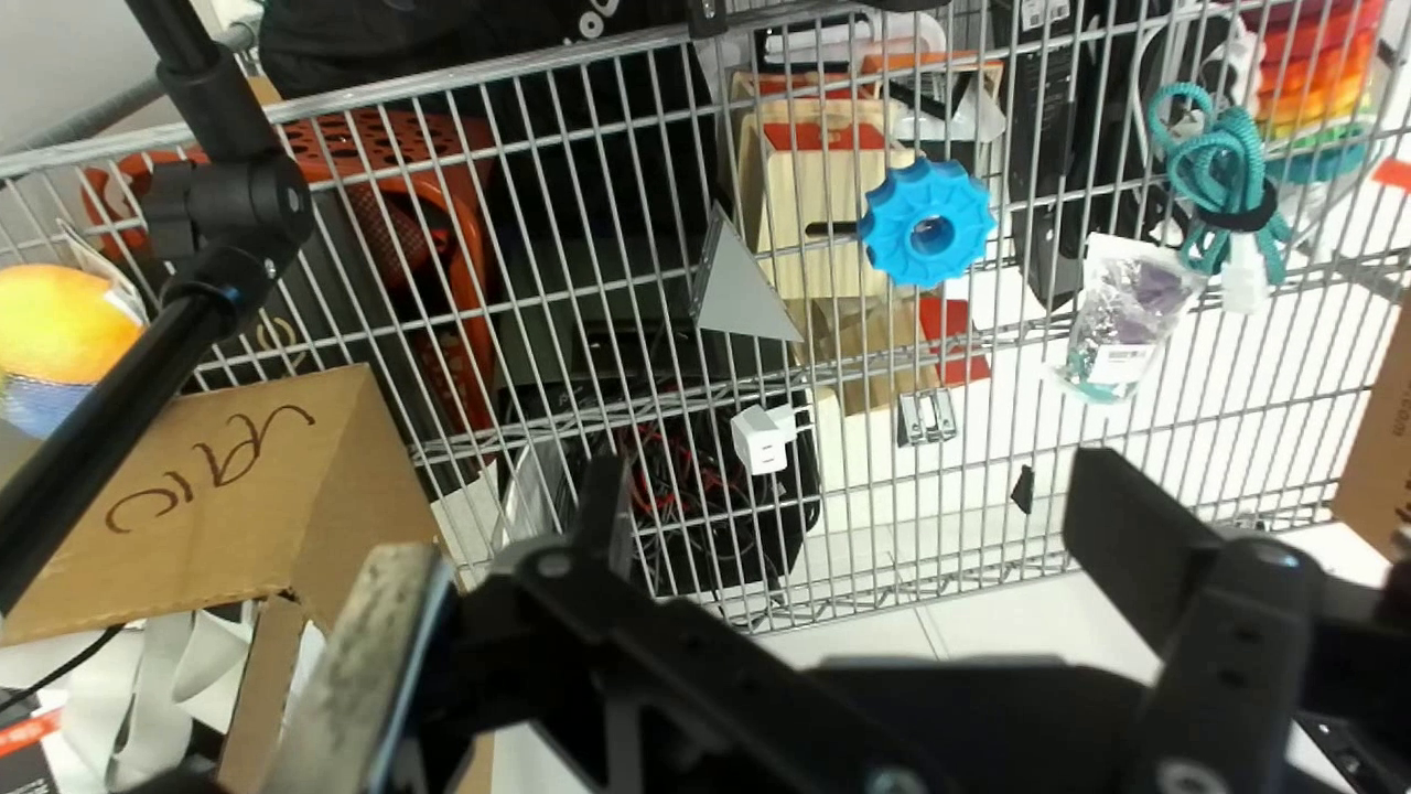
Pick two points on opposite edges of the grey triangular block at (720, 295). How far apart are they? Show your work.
Actual size ~ 5.1 cm
Edge pixels: (693, 313), (761, 271)
Size in pixels = sqrt((761 - 693)**2 + (313 - 271)**2) = 80 px
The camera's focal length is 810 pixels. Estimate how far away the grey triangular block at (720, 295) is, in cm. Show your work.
Distance from the camera = focal length * actual size / size in pixels = 810 * 5.1 / 80 = 51.6 cm
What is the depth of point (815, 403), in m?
0.648
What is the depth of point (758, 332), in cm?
53.5
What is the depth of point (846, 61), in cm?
50.0
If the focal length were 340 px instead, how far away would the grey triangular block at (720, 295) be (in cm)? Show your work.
Distance from the camera = focal length * actual size / size in pixels = 340 * 5.1 / 80 = 21.7 cm
